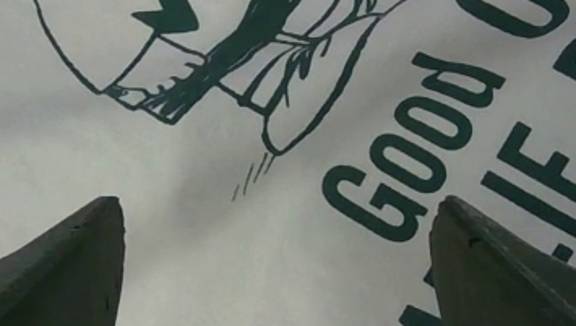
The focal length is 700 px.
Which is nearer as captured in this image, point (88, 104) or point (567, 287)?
point (567, 287)

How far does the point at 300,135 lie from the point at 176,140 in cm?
3.9

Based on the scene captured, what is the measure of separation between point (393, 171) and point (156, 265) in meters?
0.08

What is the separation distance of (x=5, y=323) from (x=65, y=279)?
0.02 meters

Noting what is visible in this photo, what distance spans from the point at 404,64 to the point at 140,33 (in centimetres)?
8.8

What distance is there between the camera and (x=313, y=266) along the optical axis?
0.21 metres

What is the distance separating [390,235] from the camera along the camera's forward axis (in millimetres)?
200

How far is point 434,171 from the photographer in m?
0.20

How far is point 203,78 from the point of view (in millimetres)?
201

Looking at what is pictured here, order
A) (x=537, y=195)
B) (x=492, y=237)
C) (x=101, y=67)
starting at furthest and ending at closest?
(x=101, y=67), (x=537, y=195), (x=492, y=237)

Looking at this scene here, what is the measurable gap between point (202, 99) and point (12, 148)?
0.259 feet

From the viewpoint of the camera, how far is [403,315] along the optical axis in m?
0.20

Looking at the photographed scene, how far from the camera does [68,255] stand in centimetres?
10.9

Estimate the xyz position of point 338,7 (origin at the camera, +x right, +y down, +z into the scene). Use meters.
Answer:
(0.015, -0.045, 0.202)

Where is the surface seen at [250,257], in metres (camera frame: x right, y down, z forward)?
(-0.011, 0.028, 0.213)

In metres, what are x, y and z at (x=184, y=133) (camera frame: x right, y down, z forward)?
(-0.030, -0.009, 0.204)

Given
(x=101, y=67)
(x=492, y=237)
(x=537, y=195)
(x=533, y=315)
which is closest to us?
(x=533, y=315)

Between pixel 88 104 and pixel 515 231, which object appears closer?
pixel 515 231

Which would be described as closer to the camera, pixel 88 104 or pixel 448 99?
pixel 448 99

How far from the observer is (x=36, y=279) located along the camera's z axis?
3.84 inches

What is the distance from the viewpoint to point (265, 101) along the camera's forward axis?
0.619ft

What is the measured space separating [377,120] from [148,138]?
69mm

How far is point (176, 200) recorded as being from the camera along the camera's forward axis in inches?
8.46
